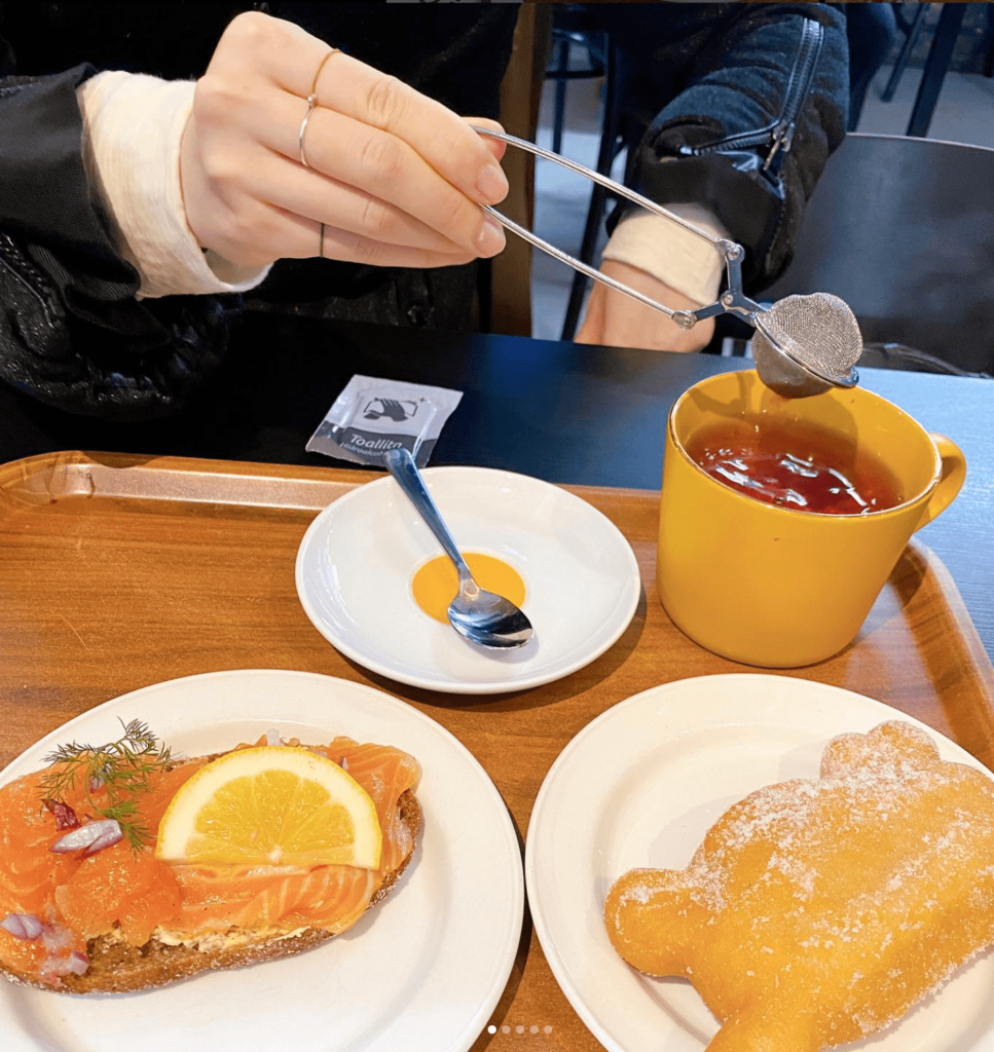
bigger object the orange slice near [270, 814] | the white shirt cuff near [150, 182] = white shirt cuff
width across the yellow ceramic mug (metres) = 0.103
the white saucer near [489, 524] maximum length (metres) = 0.132
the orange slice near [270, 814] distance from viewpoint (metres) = 0.370
